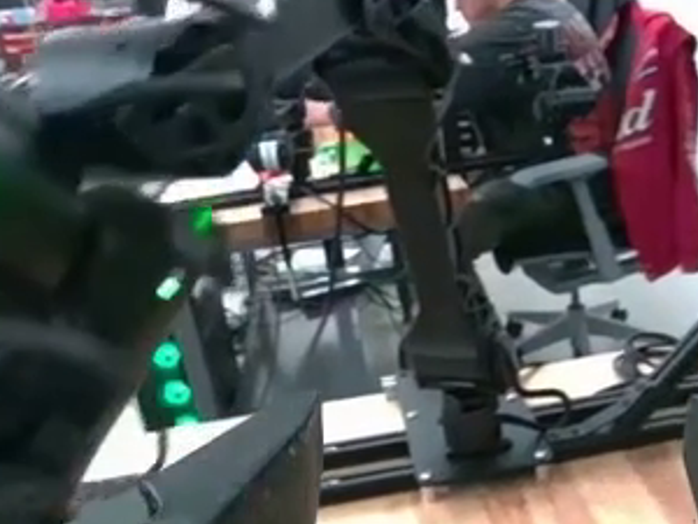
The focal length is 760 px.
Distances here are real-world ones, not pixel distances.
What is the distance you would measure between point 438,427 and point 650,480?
21.0 cm

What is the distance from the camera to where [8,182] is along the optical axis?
0.217 metres

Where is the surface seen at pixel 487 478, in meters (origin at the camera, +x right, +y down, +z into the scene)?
(0.129, 0.201, 0.678)

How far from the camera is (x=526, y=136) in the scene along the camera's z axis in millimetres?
1864

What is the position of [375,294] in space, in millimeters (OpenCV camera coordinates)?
(111, 126, 2871)

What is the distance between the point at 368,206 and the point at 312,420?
1.661m

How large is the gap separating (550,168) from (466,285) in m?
1.252

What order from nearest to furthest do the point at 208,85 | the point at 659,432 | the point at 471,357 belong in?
the point at 208,85
the point at 471,357
the point at 659,432

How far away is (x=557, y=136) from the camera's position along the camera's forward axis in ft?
6.096

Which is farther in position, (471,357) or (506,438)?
(506,438)

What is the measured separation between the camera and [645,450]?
0.688 meters

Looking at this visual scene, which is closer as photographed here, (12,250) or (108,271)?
(12,250)

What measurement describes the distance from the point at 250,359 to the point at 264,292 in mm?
428

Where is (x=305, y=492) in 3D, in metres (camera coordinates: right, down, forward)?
(-0.005, 0.030, 0.096)

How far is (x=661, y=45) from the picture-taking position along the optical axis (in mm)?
1615

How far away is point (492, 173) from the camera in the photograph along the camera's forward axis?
193.1 centimetres

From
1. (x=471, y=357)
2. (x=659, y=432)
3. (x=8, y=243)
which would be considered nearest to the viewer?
(x=8, y=243)

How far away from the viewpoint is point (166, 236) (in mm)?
266

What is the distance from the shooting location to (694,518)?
0.591 meters

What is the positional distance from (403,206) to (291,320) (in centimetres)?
246.4

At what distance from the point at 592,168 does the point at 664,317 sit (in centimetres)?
128.0

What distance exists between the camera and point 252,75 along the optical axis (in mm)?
309

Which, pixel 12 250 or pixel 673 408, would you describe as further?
pixel 673 408
